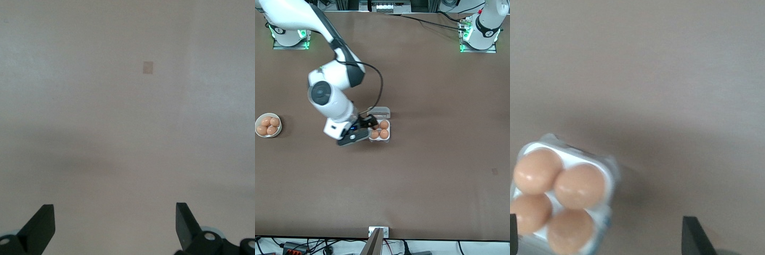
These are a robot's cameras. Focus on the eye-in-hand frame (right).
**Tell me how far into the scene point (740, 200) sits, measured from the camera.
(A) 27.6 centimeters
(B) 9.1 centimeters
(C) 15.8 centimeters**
A

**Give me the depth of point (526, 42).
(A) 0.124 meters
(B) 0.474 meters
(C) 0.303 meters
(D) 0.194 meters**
C

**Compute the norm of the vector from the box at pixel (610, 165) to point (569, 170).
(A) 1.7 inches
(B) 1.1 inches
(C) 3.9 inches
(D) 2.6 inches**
A

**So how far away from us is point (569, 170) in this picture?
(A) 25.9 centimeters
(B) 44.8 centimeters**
A

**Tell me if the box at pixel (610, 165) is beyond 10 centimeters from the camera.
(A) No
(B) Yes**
B

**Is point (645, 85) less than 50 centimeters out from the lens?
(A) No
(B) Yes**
B

